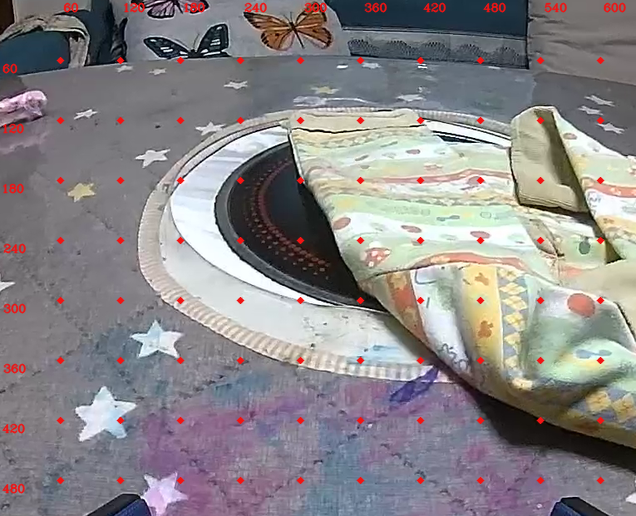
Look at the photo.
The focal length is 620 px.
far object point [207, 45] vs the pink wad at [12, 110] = point [207, 45]
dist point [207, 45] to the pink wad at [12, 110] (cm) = 115.7
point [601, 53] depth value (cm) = 169.3
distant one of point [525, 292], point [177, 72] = point [177, 72]
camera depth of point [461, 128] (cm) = 47.2
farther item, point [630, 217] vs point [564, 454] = point [630, 217]
